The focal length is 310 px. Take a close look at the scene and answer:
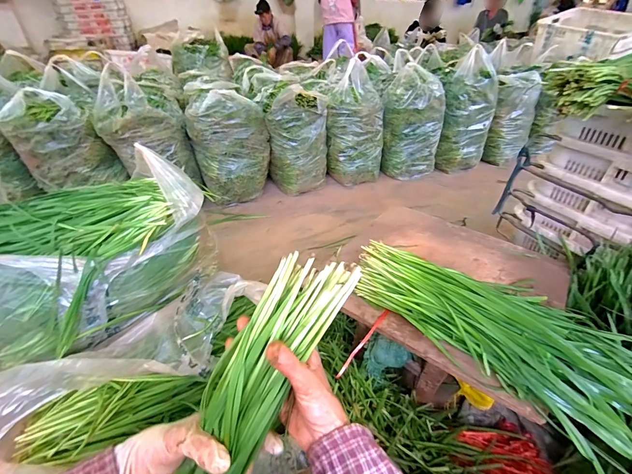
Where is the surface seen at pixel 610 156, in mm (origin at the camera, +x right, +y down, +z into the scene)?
(624, -170, 656)

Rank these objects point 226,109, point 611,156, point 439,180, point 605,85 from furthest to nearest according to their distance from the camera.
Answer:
point 439,180 > point 226,109 > point 611,156 > point 605,85

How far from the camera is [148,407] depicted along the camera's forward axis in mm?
550

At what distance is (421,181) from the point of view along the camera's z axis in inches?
70.31

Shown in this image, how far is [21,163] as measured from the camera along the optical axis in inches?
51.03

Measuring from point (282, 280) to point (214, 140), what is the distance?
4.093 feet

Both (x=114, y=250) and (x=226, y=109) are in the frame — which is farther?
(x=226, y=109)

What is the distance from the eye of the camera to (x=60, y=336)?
2.030 ft

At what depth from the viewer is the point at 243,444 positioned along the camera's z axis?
28.5 centimetres

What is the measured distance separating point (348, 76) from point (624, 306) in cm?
130.8

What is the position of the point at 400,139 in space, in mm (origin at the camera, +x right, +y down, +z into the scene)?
(450, -520, 1657)

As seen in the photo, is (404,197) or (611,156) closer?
(611,156)

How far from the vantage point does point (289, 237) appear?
131.4cm

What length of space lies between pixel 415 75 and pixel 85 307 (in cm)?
162.9

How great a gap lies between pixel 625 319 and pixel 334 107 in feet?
4.310

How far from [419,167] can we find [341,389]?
1.410 m

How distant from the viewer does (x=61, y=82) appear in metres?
1.494

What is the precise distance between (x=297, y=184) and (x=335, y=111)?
15.70 inches

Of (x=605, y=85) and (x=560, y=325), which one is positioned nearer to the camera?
(x=560, y=325)

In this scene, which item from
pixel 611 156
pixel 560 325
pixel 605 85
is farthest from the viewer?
pixel 611 156

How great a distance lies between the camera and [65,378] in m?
0.496

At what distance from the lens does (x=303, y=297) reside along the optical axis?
320 millimetres

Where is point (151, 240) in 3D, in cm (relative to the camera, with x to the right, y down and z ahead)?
(-33.2, 0.6, 62.5)
